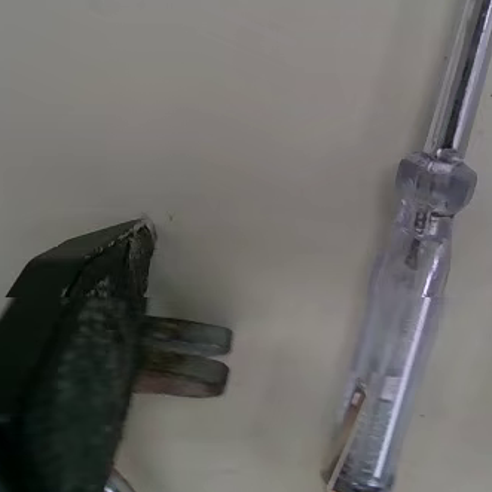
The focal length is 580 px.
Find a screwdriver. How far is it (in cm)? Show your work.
Pixel: (436, 182)
Edge pixels: (408, 157), (474, 175)
Span in pixels = √((474 − 408)² + (175 − 157)²) = 68 px
Actual span ≈ 1.2 cm
Depth = focal length × actual span / span in pixels = 580 × 1.2 / 68 = 10.2 cm
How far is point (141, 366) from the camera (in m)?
0.098
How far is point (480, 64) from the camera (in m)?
0.094
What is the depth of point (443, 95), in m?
0.095
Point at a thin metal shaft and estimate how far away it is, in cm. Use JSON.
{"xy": [460, 100], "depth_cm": 9.5}
